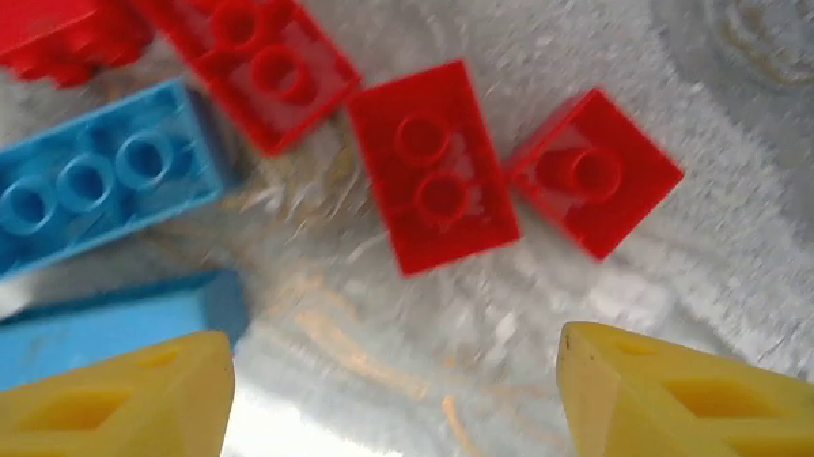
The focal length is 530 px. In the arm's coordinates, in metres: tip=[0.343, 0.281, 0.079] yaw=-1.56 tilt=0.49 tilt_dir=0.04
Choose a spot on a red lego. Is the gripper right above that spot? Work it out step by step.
Red lego: at (439, 187)
Spot straight below the gripper: (397, 283)
Gap right in the picture ~ 0.011 m
Gap up in the picture ~ 0.028 m
Picture right, in the arm's axes = (cos(yaw), sin(yaw)) = (cos(-1.56), sin(-1.56)) = (0.011, -1.000)
Picture up, in the arm's axes = (-sin(yaw), cos(yaw)) = (1.000, 0.011)
Move = gap right * picture right + gap up * picture up = 0.011 * (0.011, -1.000) + 0.028 * (1.000, 0.011) = (0.028, -0.011) m
Goal = tip + move = (0.343, 0.281) + (0.028, -0.011) = (0.371, 0.270) m
Length of the move = sqrt(0.028**2 + (-0.011)**2) = 0.030 m
Lined up (within 0.02 m)? 0.030 >= 0.02, so no
